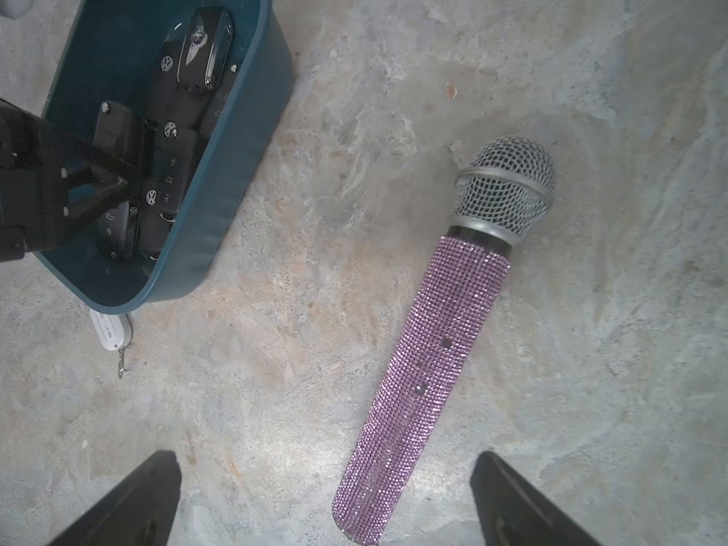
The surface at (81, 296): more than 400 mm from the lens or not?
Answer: No
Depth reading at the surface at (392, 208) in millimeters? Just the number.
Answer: 228
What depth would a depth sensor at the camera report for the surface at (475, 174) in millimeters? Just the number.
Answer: 176
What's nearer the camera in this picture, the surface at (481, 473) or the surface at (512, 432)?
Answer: surface at (481, 473)
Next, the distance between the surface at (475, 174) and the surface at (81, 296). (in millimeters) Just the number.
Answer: 283
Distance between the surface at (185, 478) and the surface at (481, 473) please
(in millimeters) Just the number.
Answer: 280
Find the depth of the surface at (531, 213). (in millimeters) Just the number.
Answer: 173
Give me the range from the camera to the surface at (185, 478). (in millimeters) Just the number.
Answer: 253
